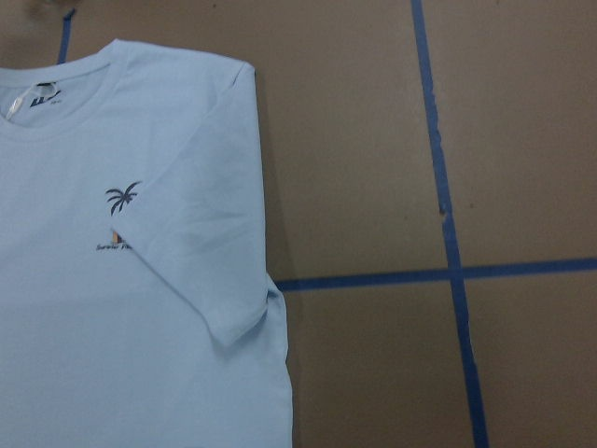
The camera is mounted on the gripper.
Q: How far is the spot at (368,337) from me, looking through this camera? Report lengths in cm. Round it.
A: 34 centimeters
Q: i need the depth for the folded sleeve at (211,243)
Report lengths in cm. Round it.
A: 39 centimeters
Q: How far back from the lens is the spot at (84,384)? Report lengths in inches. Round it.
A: 15 inches
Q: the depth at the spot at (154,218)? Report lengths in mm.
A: 409 millimeters
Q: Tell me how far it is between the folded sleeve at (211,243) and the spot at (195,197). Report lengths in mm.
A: 50 millimeters
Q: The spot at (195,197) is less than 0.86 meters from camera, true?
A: yep
